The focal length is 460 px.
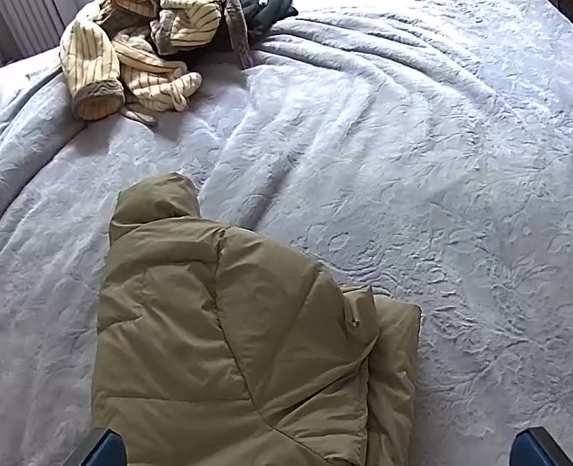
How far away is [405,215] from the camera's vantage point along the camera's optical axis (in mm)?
572

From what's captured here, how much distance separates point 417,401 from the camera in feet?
1.37

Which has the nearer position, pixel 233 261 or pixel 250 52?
pixel 233 261

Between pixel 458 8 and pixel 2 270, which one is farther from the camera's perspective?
pixel 458 8

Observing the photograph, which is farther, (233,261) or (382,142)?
(382,142)

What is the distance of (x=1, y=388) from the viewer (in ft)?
1.71

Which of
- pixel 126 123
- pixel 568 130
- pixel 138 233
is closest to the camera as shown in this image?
pixel 138 233

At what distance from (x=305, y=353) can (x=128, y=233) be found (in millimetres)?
223

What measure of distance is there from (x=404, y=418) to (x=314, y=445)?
9.0cm

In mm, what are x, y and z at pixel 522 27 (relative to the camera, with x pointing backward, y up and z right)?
(-868, 480, 507)

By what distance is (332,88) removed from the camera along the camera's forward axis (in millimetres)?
796

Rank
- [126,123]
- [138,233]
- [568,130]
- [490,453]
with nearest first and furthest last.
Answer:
1. [490,453]
2. [138,233]
3. [568,130]
4. [126,123]

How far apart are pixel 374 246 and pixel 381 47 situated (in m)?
0.51

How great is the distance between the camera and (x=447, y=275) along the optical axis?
1.662ft

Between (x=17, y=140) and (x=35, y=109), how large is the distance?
0.11 metres

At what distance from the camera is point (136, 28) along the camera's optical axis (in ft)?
3.14

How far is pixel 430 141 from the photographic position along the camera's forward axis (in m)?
0.66

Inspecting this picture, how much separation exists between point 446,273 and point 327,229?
15.9 centimetres

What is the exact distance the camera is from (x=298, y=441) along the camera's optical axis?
1.067ft

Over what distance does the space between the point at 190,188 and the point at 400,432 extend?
12.64 inches

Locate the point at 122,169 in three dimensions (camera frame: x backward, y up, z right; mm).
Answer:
(-769, 117, -283)

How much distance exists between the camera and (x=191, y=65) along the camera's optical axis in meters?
0.93

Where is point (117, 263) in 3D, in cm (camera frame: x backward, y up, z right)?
(-44.1, -2.6, -16.8)
